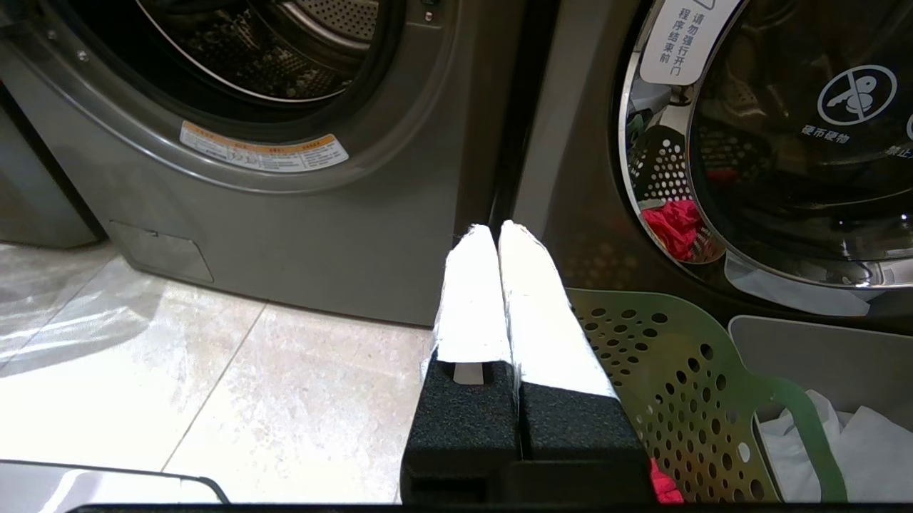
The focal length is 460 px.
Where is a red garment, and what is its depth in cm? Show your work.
Position in the image: (673, 219)
Edges: (659, 238), (702, 220)
Size in pixels = √((702 - 659)² + (238 - 220)²) = 47 px
True size ≈ 4.9 cm
Distance from the camera = focal length · true size / size in pixels = 460 · 4.9 / 47 = 48.0 cm
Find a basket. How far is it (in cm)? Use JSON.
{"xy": [692, 396], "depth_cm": 56.0}
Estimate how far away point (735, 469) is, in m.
0.470
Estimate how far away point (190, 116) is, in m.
0.609
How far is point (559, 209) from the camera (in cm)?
55.5
